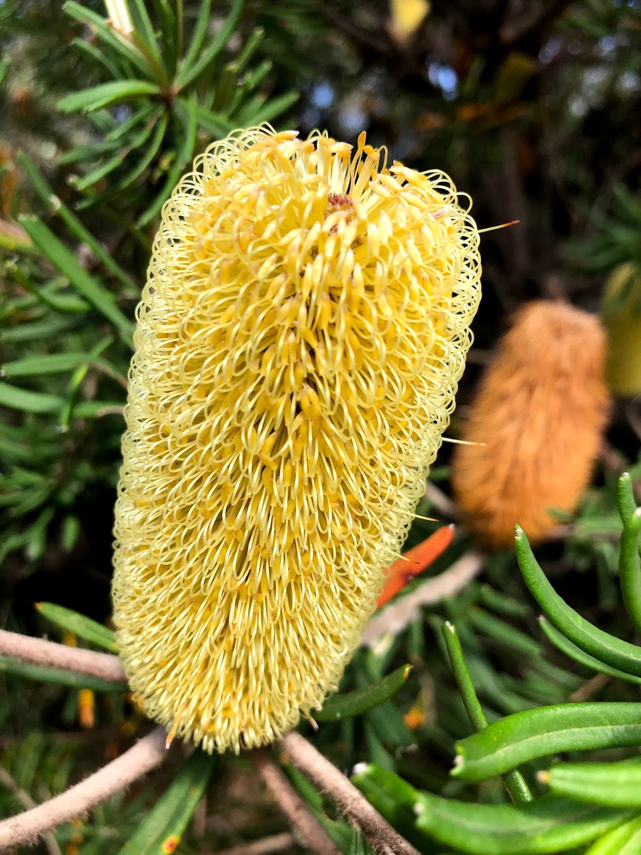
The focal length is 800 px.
I need the width of the banksia flower head at pixel (280, 421). In m, please. A rough figure will do.
=> That'd be about 0.06 m.
What's the biggest dimension of the brown banksia cone? In m, please. A rough figure will do.
=> Maybe 0.09 m.
What is the longest dimension of the banksia flower head at pixel (280, 421)? In m, please. A rough figure will do.
=> Approximately 0.13 m.
Please compare the banksia flower head at pixel (280, 421) and the brown banksia cone and say which is nearer to the camera.
=> The banksia flower head, it seems.
